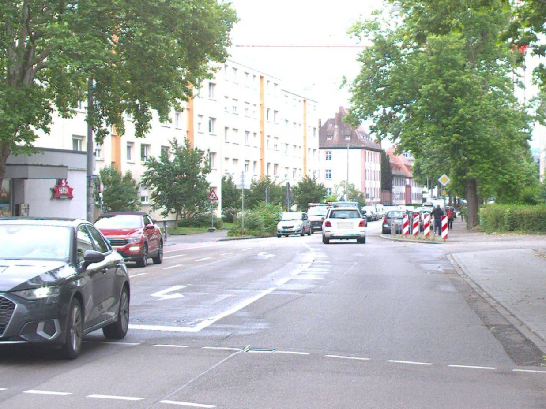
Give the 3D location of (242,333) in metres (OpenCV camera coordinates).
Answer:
(-0.40, 1.68, 19.76)

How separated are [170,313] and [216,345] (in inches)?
219

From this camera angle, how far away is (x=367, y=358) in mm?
16723

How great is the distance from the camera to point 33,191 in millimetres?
66733

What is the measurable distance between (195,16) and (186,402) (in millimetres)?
40683

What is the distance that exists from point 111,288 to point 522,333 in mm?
7239

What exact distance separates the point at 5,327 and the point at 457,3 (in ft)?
90.6

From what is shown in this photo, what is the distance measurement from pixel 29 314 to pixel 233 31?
41723 millimetres

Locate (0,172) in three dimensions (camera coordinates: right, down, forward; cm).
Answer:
(-1078, -128, 6021)

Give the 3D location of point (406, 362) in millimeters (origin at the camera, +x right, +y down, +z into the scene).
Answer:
(1461, 1716, 16501)

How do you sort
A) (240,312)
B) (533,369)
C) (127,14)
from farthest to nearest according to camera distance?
(127,14) > (240,312) > (533,369)

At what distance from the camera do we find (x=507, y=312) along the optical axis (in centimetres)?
2537

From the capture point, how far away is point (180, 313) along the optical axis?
921 inches

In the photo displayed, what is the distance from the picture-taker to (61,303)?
14959 mm

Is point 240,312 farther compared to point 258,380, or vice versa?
point 240,312

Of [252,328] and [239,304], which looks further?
[239,304]

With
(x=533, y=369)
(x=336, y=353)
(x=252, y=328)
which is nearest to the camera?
(x=533, y=369)

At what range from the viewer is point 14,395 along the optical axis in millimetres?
12737

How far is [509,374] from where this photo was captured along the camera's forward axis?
606 inches

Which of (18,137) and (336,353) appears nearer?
(336,353)

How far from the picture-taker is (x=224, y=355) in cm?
1658

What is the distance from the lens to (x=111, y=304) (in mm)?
16315

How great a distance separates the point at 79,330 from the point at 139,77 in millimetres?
50952
